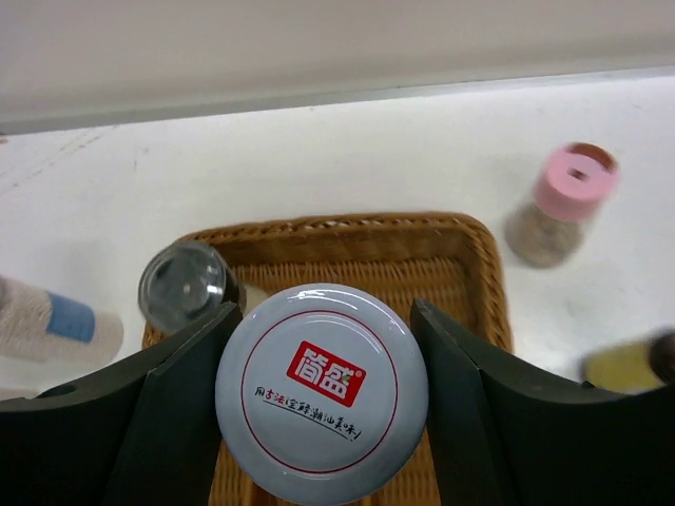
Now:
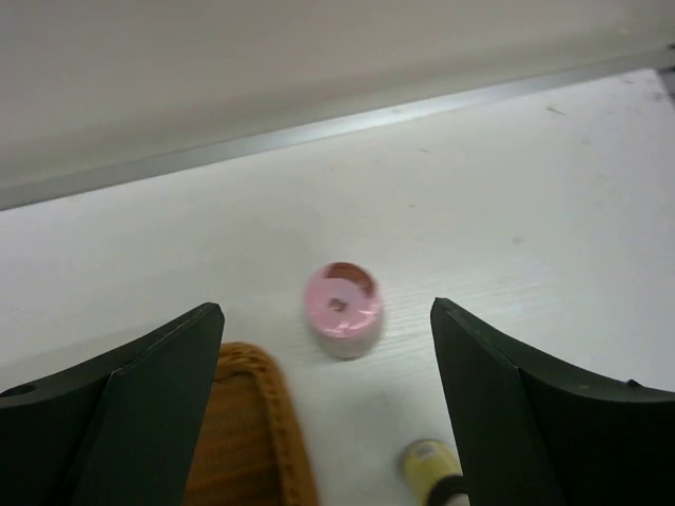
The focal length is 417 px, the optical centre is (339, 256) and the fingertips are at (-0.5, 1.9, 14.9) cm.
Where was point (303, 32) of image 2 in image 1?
out of view
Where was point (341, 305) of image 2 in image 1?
[582, 175]
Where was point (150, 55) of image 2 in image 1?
out of view
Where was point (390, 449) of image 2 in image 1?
[571, 351]
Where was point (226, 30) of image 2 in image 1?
out of view
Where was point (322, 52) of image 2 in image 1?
out of view
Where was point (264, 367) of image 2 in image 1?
[483, 234]
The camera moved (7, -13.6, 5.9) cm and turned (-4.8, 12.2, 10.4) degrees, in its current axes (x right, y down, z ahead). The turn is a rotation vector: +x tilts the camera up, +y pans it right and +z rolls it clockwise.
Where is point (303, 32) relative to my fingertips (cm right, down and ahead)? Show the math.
Match in image 1: out of view, so can't triangulate
Depth by eye ~ 30.9 cm
Right of the camera ~ -2.7 cm
Down from the camera ~ -16.9 cm
Offset = (right, down, depth) - fingertips = (-2.7, -16.9, 30.9) - (-0.5, 1.9, 14.9) = (-2.2, -18.8, 16.0) cm
Is that point where the fingertips would close? no
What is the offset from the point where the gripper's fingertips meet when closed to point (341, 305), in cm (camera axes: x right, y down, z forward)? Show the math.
Match in image 1: (582, 175)
Lens distortion: small
Corrected for the turn = (582, 175) rotated by (4.8, -12.2, -10.4) degrees = (459, 115)
Shift in y = 115 - 305 = -190 px
Pixels from centre = 115 - 256 = -141 px
Depth = (focal length * move down - pixels from centre * move ahead) / shift = (417 * (-13.6) - (-141) * 5.9) / (-190) = (-5671.2 - (-831.9)) / (-190) = -4839.3 / (-190) = 25.5 cm
Right of the camera = (x - centre x) * depth / focal length = (341 - 339) * 25.5 / 417 = 0.1 cm
Down from the camera = (y - centre y) * depth / focal length = (305 - 256) * 25.5 / 417 = 3.0 cm
Offset = (right, down, depth) - fingertips = (0.1, 3.0, 25.5) - (-0.5, 1.9, 14.9) = (0.6, 1.1, 10.6) cm
Is that point where the fingertips would close? no
